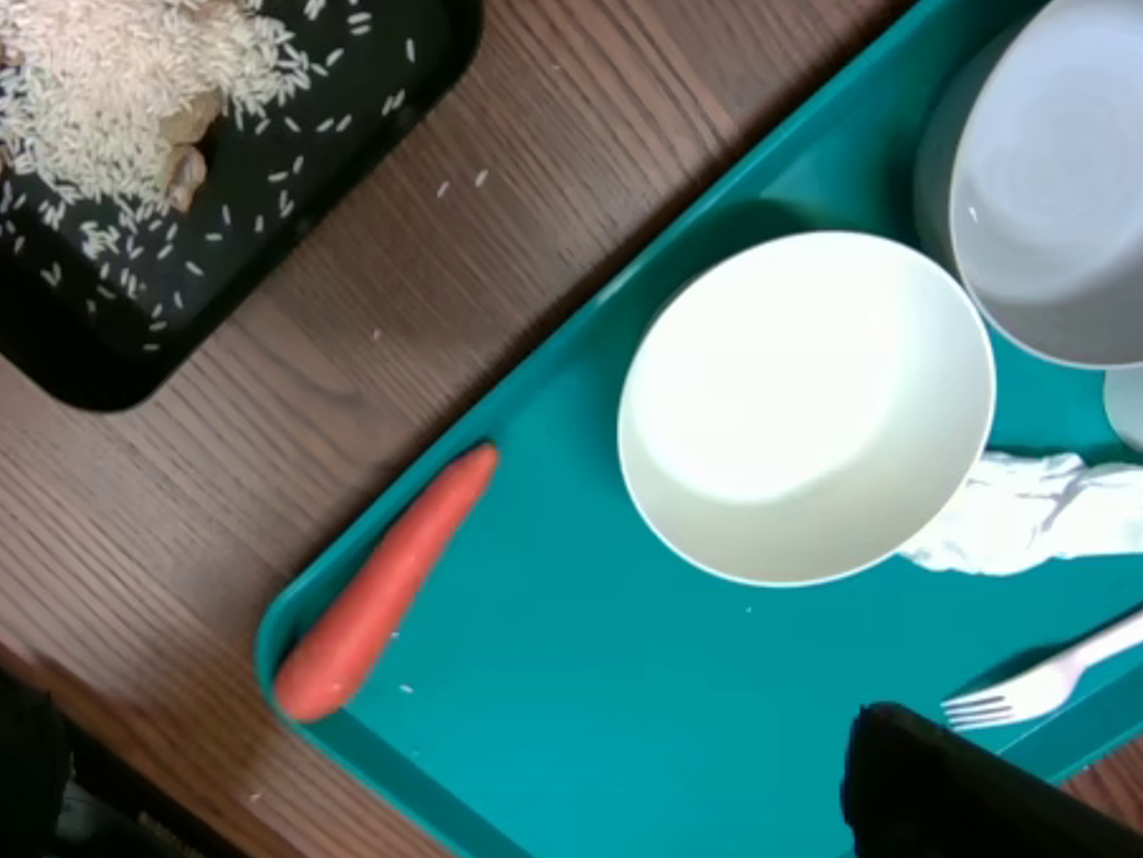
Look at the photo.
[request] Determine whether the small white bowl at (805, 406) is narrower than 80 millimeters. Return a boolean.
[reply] false
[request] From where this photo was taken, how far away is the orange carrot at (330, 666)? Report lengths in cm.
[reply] approximately 32 centimeters
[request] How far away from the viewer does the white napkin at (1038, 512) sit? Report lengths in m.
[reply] approximately 0.31 meters
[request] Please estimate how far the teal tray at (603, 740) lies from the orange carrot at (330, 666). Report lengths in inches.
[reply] approximately 5 inches
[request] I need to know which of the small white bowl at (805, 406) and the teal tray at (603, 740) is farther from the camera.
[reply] the teal tray
